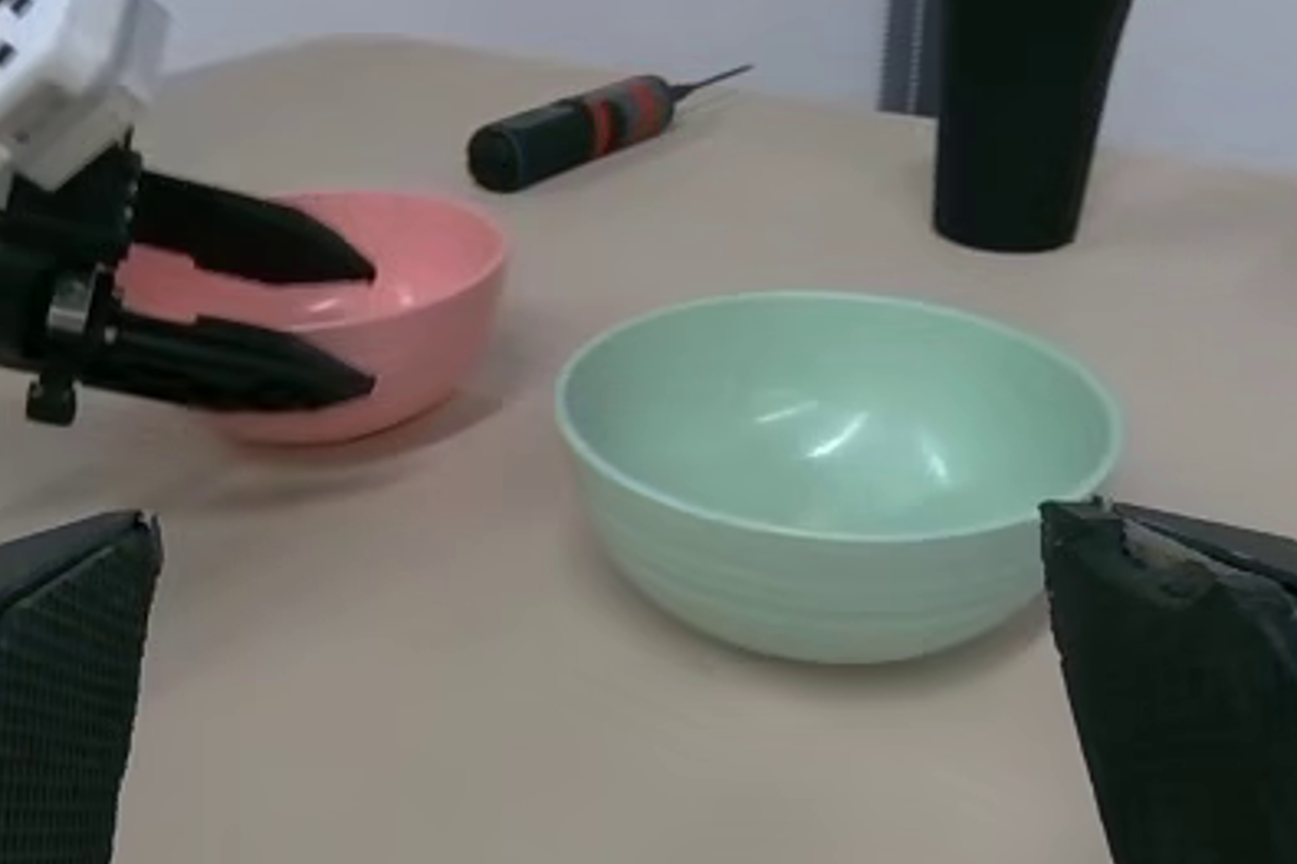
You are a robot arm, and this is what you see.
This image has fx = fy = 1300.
Input: Measure the width of the green bowl at 829,451 from the image. In inches, please. Digits only.
Output: 4.5
Input: How far away does the green bowl at 829,451 sit from the point where this was shot in inches? Digits only.
Output: 13.8
